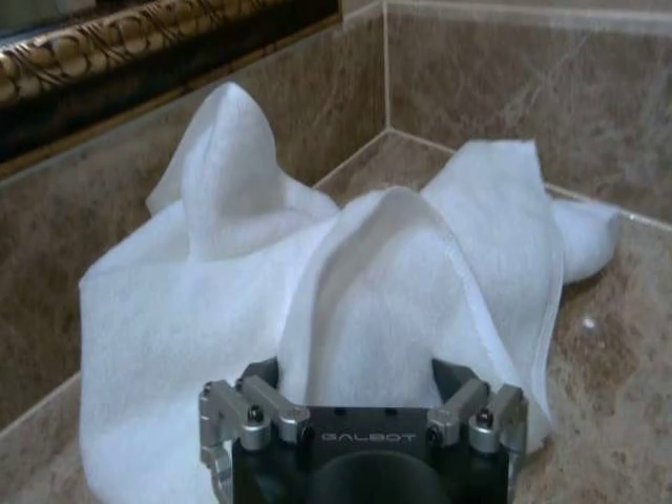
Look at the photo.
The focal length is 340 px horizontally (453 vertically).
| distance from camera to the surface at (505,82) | 32.4 centimeters |
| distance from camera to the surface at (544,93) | 30.4 centimeters |
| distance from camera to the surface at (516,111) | 32.6 centimeters |
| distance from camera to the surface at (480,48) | 32.9 centimeters |
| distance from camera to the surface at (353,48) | 38.0 centimeters |
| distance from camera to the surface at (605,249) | 24.6 centimeters |
